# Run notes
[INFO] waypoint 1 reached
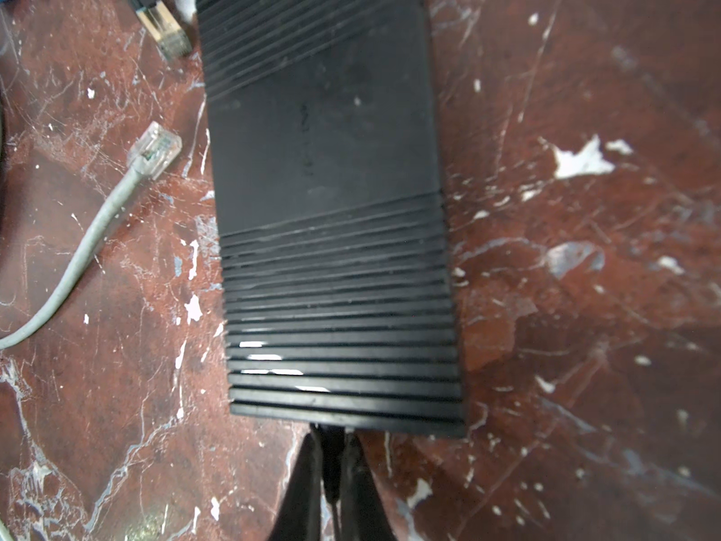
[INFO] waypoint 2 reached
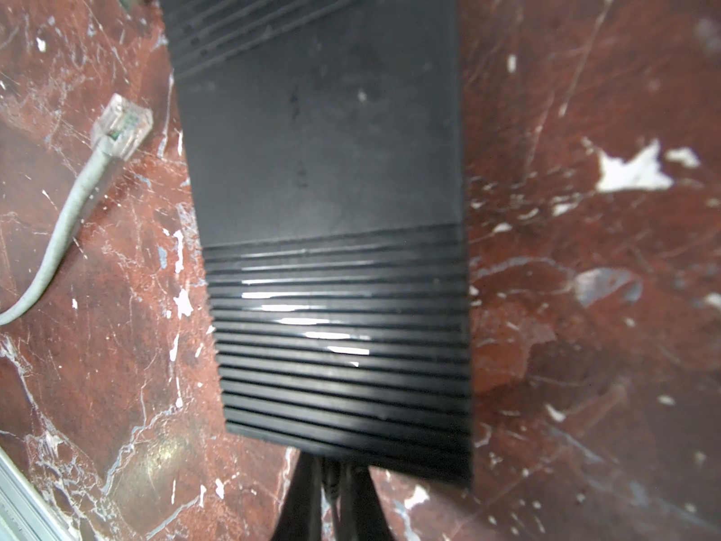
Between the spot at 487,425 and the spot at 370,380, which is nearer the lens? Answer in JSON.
{"answer": "spot at 370,380"}
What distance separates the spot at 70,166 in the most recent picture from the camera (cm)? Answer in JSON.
{"answer_cm": 12.9}
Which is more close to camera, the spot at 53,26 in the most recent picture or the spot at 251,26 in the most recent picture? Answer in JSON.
{"answer": "spot at 251,26 in the most recent picture"}
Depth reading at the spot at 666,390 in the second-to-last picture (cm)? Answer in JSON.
{"answer_cm": 8.0}
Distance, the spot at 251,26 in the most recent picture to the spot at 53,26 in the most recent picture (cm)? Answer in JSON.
{"answer_cm": 13.1}
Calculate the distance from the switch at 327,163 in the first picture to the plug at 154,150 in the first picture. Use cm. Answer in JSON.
{"answer_cm": 8.6}
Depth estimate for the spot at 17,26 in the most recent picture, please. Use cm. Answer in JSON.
{"answer_cm": 12.5}
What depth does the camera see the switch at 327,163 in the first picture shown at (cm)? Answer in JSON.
{"answer_cm": 7.8}
